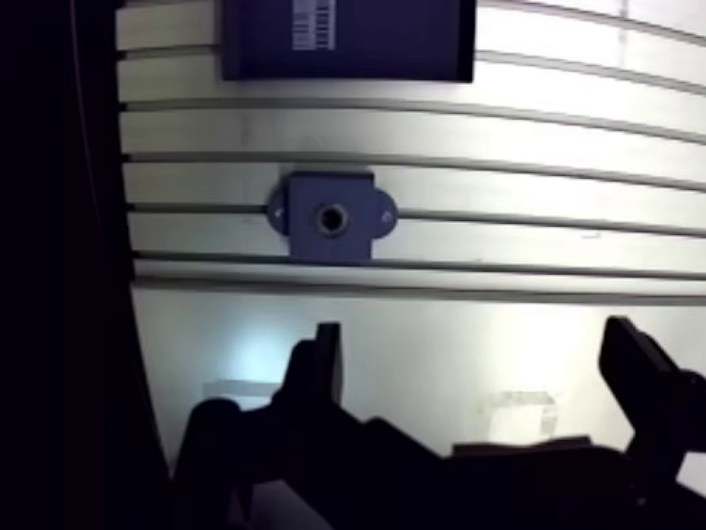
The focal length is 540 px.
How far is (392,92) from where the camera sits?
456mm

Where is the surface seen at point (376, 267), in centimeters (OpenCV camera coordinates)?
(2.3, 0.2, 52.1)

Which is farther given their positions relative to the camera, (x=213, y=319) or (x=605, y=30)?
(x=213, y=319)

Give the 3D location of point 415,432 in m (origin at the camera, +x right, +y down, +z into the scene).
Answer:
(0.068, 0.186, 0.581)

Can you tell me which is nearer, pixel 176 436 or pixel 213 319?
pixel 213 319

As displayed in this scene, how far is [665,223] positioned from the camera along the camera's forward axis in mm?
487

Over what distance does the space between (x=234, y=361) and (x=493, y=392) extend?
0.277m

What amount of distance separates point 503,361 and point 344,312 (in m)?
0.174

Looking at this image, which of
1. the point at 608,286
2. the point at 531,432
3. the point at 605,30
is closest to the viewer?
the point at 605,30

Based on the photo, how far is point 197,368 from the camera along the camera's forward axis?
1.821 ft

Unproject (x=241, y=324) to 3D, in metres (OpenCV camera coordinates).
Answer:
(-0.112, 0.060, 0.535)

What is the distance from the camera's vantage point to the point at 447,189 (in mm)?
486

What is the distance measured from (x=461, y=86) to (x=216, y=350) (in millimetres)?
353

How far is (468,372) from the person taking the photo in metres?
0.549

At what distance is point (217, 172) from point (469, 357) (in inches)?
12.19

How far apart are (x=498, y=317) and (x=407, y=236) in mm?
123

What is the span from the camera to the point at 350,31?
0.430 m

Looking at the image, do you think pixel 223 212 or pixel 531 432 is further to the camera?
pixel 531 432

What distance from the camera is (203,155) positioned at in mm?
488

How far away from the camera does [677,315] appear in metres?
0.512

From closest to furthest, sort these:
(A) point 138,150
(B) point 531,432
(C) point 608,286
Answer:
1. (A) point 138,150
2. (C) point 608,286
3. (B) point 531,432

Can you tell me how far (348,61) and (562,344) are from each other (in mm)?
352

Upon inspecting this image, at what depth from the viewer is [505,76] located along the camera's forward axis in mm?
445
